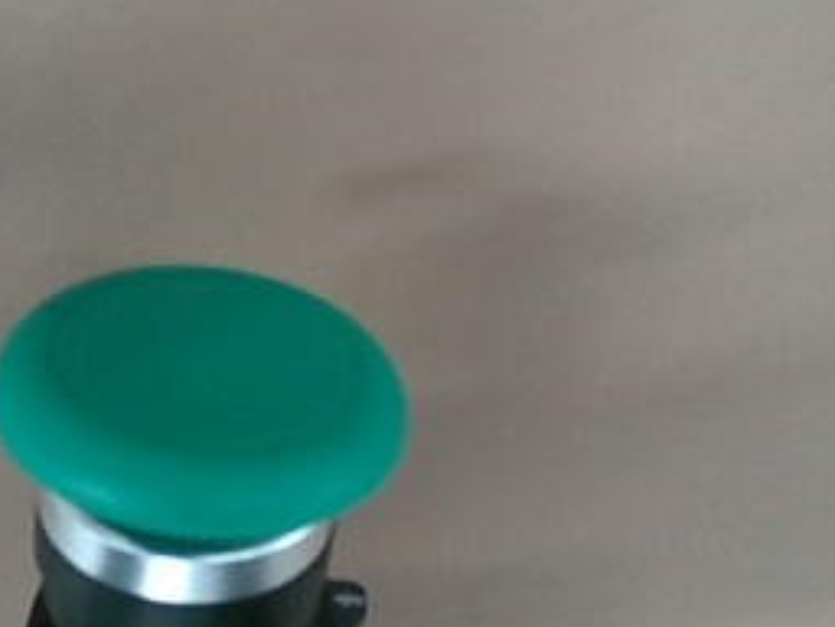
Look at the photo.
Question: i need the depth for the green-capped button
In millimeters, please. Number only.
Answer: 119

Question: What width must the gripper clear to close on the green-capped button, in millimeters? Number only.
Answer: 39

